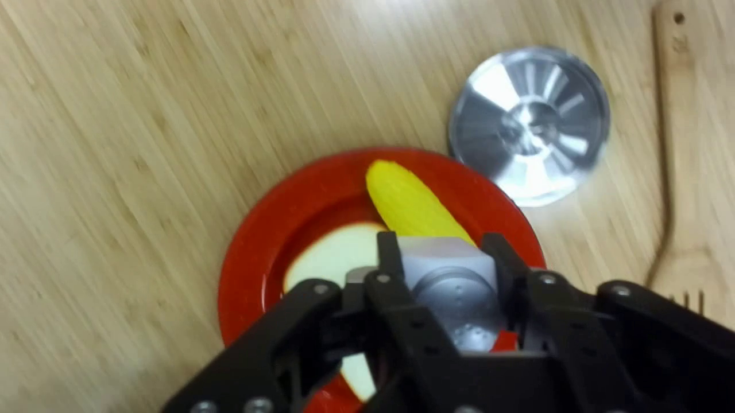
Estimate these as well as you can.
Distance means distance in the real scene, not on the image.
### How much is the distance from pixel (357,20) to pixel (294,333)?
About 26.7 centimeters.

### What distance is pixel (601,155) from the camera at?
About 32.1 centimeters.

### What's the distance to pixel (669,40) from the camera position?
About 29.9 centimeters.

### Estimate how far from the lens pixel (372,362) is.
About 12.0 centimeters.

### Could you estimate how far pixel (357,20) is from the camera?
About 30.7 centimeters.

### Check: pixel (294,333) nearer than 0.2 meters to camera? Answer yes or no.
Yes.

